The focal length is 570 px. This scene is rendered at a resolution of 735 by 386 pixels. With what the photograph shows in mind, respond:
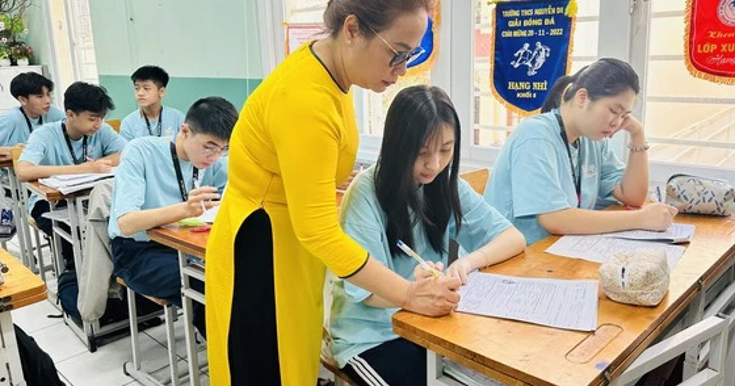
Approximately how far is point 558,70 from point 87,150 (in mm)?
2636

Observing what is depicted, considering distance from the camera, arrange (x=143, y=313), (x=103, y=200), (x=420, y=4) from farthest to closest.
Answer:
(x=143, y=313)
(x=103, y=200)
(x=420, y=4)

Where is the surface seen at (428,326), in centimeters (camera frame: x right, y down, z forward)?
(12, 26, 113)

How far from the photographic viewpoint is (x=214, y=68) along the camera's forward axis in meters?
4.08

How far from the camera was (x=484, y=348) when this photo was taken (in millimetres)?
1032

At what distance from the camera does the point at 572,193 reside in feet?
5.97

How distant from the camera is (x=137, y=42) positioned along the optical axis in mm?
4762

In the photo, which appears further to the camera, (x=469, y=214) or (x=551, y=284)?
(x=469, y=214)

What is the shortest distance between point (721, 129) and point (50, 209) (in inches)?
127

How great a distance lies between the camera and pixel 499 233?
153cm

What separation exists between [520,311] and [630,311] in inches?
9.0

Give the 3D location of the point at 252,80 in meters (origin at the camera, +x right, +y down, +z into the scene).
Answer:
(-0.77, -0.75, 3.84)

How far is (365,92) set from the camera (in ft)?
11.0

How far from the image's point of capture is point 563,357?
0.99 metres

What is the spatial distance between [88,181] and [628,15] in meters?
2.45

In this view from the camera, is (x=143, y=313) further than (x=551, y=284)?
Yes

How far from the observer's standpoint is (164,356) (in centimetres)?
269

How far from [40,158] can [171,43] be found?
1586 millimetres

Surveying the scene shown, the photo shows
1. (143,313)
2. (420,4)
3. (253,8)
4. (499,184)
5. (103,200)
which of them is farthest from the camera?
(253,8)

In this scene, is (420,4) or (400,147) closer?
(420,4)

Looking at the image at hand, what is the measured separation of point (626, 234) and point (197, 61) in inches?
134

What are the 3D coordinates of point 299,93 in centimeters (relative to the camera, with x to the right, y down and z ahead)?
(-13, -19, 112)

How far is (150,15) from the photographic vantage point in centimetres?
451
